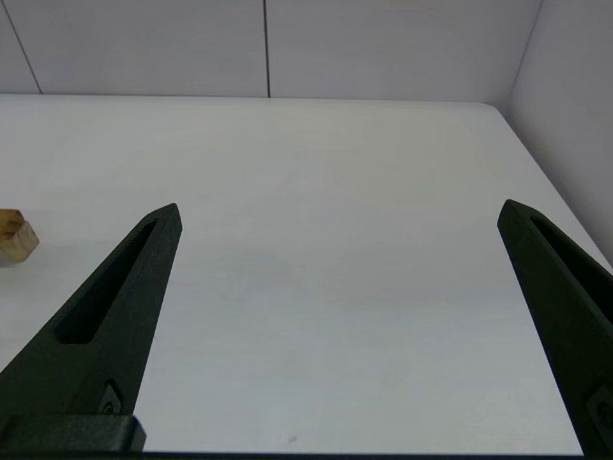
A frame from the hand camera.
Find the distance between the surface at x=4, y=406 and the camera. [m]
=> 0.063
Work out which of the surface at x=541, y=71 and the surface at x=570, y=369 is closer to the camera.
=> surface at x=570, y=369
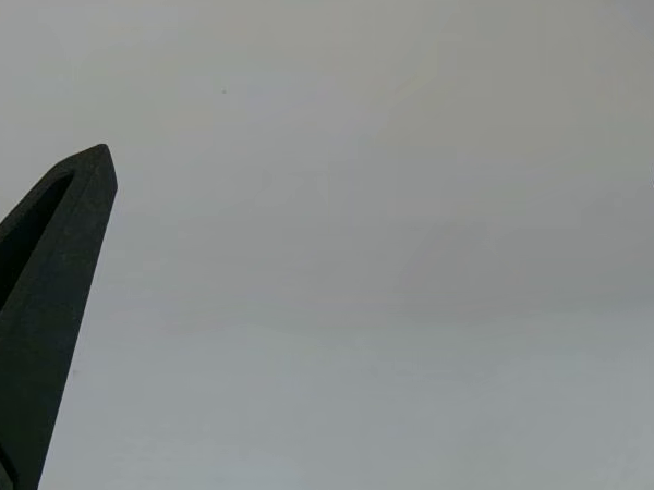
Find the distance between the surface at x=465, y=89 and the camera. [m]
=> 0.513
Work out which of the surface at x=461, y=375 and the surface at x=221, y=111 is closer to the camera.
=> surface at x=461, y=375
